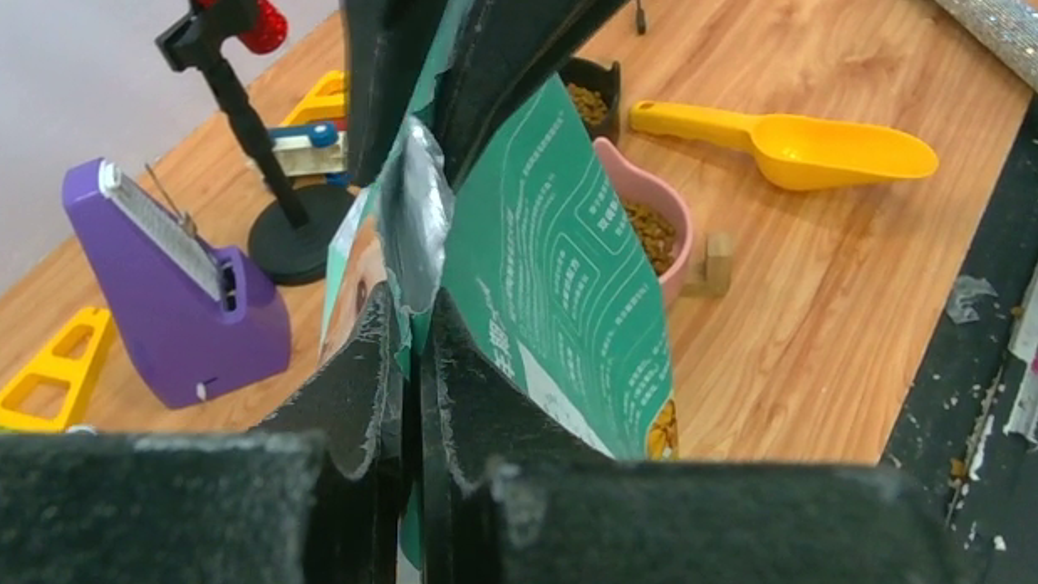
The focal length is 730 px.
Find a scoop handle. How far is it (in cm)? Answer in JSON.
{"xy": [720, 128], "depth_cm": 56.5}
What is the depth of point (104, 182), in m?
0.452
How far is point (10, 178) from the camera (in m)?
0.690
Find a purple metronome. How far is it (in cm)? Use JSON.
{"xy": [192, 297], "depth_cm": 50.1}
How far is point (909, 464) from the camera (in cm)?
41.2
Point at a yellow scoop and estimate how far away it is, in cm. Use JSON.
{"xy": [814, 153], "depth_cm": 51.7}
